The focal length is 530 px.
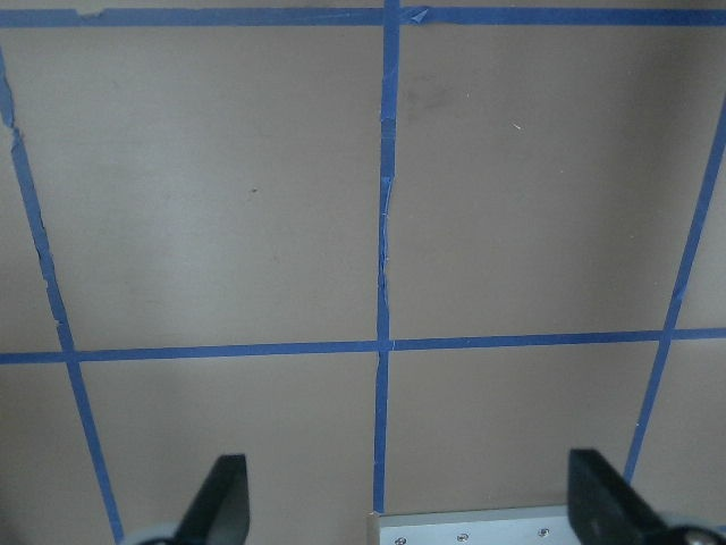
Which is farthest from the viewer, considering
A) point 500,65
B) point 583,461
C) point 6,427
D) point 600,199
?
point 6,427

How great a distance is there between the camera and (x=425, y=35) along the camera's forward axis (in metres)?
0.33

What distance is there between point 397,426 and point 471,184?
220 mm

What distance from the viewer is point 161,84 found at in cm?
33.2

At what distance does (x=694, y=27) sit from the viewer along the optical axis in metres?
0.34

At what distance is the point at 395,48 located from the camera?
13.10 inches

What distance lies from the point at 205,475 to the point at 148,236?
227mm

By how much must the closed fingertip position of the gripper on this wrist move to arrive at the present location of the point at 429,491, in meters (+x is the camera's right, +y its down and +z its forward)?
(0.049, 0.146, 0.334)

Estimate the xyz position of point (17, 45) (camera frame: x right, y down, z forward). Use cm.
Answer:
(-21.0, -13.9, 31.7)

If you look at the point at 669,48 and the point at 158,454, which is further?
the point at 158,454

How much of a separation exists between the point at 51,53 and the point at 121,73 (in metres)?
0.04

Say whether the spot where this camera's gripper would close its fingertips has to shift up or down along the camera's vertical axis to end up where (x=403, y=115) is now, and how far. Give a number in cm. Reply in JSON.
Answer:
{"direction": "up", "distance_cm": 16.4}

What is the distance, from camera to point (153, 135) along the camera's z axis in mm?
344

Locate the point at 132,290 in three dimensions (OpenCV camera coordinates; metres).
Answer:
(-0.172, 0.012, 0.389)

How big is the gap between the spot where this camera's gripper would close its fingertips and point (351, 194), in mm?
240

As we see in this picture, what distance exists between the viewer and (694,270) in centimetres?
41.5

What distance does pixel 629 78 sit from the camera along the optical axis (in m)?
0.35

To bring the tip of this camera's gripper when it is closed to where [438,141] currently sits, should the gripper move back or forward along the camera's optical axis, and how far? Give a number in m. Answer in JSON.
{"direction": "forward", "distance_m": 0.199}

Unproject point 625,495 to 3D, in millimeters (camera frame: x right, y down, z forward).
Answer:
(59, 50, 119)

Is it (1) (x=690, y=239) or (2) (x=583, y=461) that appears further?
(1) (x=690, y=239)

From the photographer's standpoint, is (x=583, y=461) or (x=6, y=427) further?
(x=6, y=427)

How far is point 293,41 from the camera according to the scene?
1.073 ft

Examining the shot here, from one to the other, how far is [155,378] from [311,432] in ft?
0.45

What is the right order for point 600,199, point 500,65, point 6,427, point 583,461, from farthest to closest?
point 6,427
point 600,199
point 500,65
point 583,461

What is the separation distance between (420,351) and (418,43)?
0.754 feet

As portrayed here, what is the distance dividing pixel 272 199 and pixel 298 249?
0.04 m

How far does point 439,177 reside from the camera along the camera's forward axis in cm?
37.0
